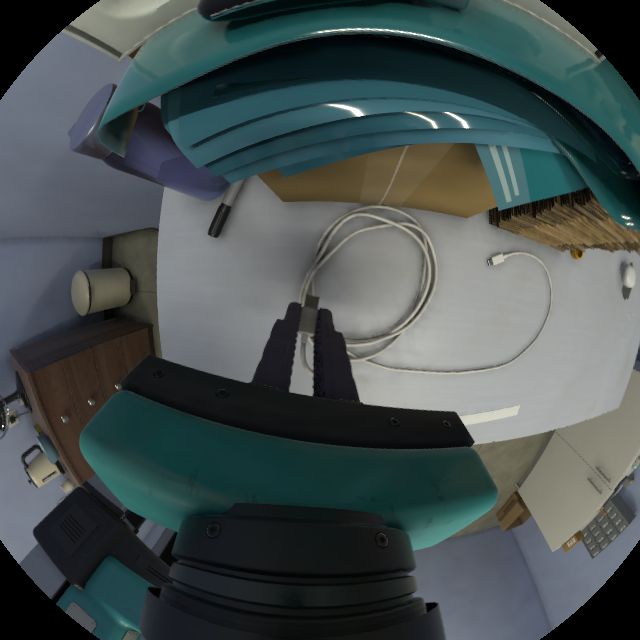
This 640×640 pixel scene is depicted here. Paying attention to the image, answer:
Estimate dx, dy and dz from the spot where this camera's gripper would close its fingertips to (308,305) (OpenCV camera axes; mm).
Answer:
(1, -11, -6)

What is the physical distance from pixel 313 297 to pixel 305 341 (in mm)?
40

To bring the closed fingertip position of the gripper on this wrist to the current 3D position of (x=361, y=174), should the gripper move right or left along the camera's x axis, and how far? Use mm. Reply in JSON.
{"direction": "right", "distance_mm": 44}

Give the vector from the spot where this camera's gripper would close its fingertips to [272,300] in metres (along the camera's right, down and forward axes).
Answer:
(-0.048, -0.022, 0.074)

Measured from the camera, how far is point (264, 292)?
0.281 meters

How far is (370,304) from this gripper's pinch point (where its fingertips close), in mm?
95

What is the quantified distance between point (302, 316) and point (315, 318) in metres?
0.011

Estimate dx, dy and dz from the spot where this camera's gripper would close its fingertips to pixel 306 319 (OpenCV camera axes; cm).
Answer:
(-0.1, 0.2, -1.1)

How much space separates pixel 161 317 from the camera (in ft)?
1.008

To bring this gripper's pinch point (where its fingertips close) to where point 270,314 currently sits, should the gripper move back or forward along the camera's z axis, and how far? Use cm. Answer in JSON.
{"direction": "forward", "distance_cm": 7.8}

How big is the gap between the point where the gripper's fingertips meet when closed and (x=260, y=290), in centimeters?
10.2

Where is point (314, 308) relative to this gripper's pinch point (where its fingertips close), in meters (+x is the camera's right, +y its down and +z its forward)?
(0.006, -0.008, -0.006)

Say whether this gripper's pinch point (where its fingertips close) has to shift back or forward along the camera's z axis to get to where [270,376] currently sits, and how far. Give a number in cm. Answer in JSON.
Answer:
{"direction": "back", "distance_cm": 10.9}

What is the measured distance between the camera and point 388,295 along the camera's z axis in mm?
266

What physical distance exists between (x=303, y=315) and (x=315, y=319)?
11 mm

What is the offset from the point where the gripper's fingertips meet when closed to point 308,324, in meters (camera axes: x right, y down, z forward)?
(0.001, 0.006, -0.012)

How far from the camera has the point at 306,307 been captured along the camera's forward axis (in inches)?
7.89

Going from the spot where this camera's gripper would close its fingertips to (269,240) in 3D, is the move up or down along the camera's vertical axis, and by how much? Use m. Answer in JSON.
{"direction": "up", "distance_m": 0.094}

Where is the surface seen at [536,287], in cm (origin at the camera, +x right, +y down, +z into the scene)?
(31.7, -4.8, 23.6)

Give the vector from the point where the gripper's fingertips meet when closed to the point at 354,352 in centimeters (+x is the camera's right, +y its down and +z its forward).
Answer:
(5.3, 4.2, 7.6)
